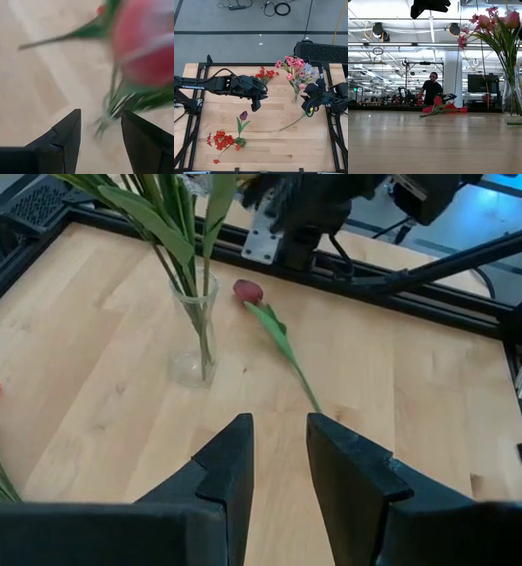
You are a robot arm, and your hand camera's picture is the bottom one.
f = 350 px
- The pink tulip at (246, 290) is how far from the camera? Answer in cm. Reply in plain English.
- Estimated at 50.6 centimeters.
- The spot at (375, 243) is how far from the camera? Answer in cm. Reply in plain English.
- Estimated at 67.5 centimeters.
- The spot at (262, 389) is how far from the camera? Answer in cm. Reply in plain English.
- Estimated at 44.4 centimeters.
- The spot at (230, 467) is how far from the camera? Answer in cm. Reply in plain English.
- Estimated at 6.9 centimeters.
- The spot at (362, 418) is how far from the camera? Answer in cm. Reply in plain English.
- Estimated at 44.8 centimeters.
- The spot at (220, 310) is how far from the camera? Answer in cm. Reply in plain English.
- Estimated at 50.6 centimeters.
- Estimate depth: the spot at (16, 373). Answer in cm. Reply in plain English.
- Looks like 39.2 centimeters.
